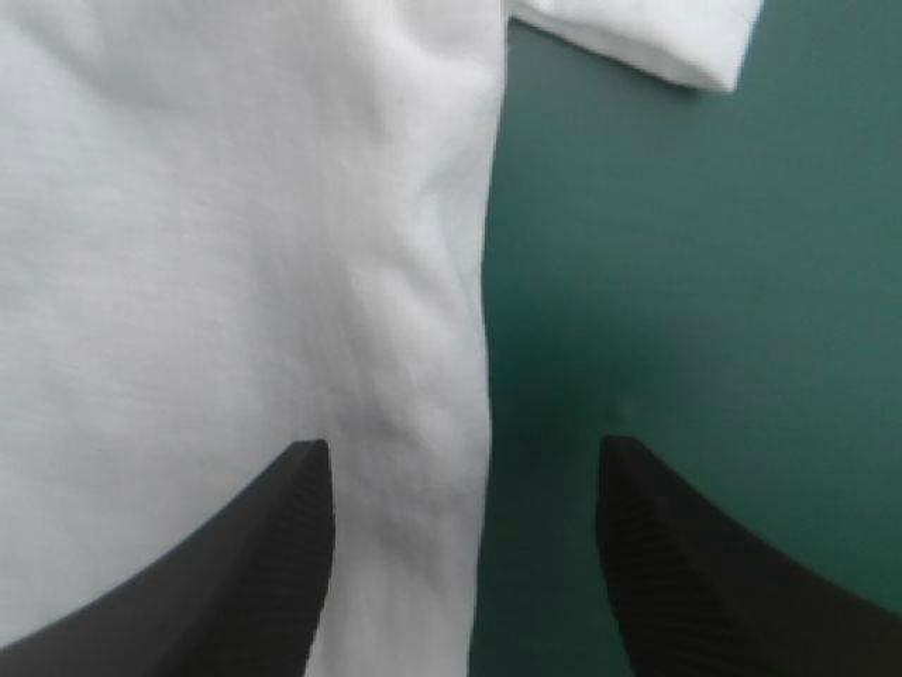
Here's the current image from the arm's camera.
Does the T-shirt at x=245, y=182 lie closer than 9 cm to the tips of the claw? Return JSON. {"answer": true}
